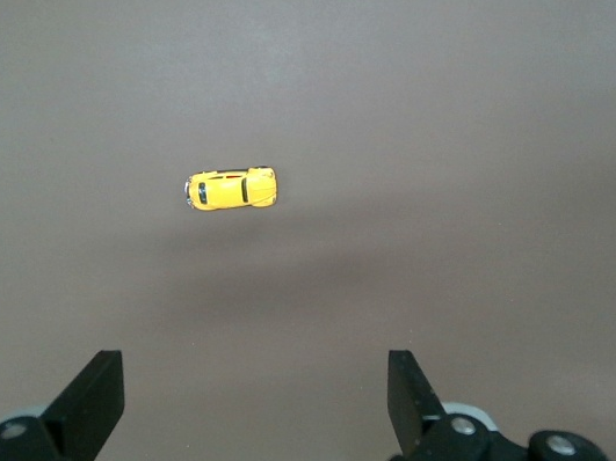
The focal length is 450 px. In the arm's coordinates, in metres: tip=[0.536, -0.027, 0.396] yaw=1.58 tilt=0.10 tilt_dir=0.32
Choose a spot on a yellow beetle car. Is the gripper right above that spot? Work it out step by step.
Yellow beetle car: at (220, 189)
Where the gripper would land: (267, 183)
Offset right in the picture ~ -0.055 m
Offset up in the picture ~ -0.004 m
Picture right, in the arm's axes = (cos(yaw), sin(yaw)) = (cos(1.58), sin(1.58)) = (-0.009, 1.000)
Picture up, in the arm's axes = (-sin(yaw), cos(yaw)) = (-1.000, -0.009)
Move = offset right * picture right + offset up * picture up = -0.055 * (-0.009, 1.000) + (-0.004) * (-1.000, -0.009) = (0.004, -0.055) m
Target = tip + move = (0.536, -0.027) + (0.004, -0.055) = (0.540, -0.082) m
Distance to move = sqrt(0.004**2 + (-0.055)**2) = 0.055 m
Lined up (within 0.02 m)? 0.055 >= 0.02, so no
